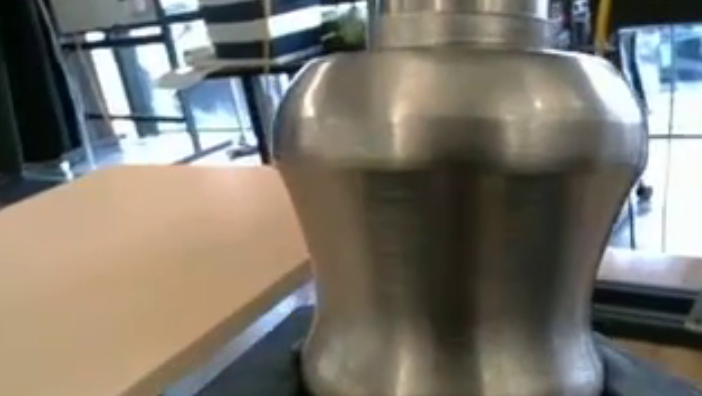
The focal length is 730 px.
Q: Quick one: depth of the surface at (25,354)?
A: The camera is 27.3 in from the surface at (25,354).
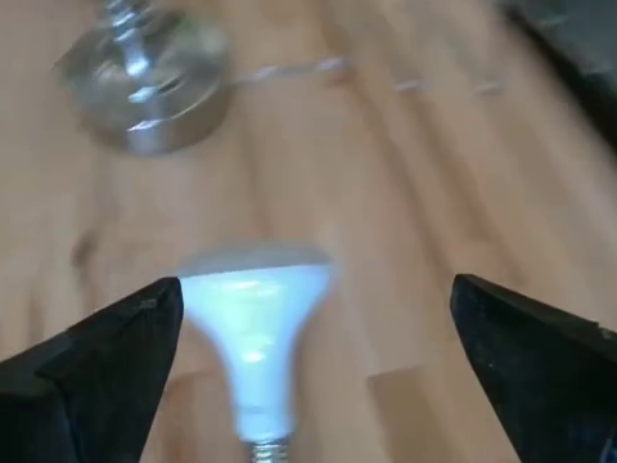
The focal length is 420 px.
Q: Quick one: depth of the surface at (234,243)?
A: The camera is 11.3 in from the surface at (234,243).
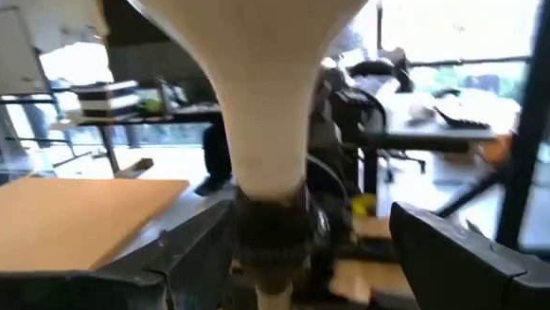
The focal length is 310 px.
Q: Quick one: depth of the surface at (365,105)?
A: The camera is 33.8 in from the surface at (365,105).
